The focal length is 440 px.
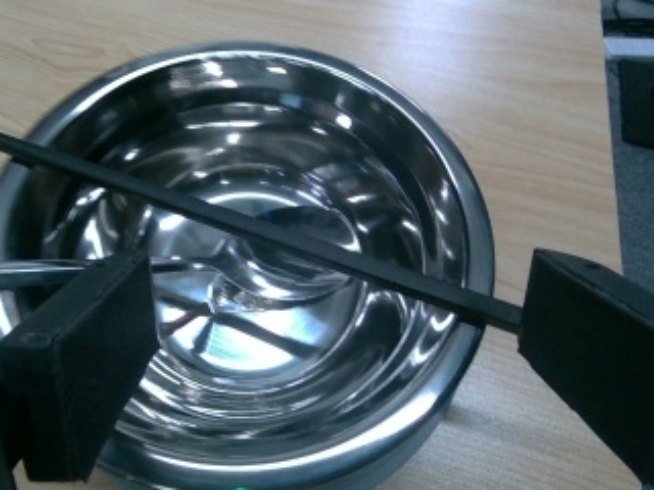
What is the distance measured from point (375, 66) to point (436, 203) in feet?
0.39

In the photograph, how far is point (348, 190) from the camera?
0.536 feet

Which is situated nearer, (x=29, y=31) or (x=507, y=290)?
(x=507, y=290)

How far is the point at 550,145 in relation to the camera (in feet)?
0.71

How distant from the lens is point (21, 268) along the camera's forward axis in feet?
0.34

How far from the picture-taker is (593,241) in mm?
194

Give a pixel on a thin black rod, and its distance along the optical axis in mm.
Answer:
(203,215), 100 mm

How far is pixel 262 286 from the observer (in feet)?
0.49

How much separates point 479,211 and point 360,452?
7.3cm

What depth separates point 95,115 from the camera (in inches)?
5.20

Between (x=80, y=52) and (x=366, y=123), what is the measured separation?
154 millimetres

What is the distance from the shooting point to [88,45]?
211 millimetres

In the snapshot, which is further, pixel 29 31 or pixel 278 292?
pixel 29 31

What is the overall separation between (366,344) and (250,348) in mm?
39

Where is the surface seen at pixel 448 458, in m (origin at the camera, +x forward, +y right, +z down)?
(0.145, 0.039, 0.069)

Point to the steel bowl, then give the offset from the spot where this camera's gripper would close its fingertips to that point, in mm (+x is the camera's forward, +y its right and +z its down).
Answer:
(258, 354), offset (33, -24, 28)

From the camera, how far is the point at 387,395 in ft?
0.35

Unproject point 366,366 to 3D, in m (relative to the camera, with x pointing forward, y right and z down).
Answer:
(0.130, 0.011, 0.035)

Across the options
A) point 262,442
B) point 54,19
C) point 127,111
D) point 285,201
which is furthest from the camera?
point 54,19
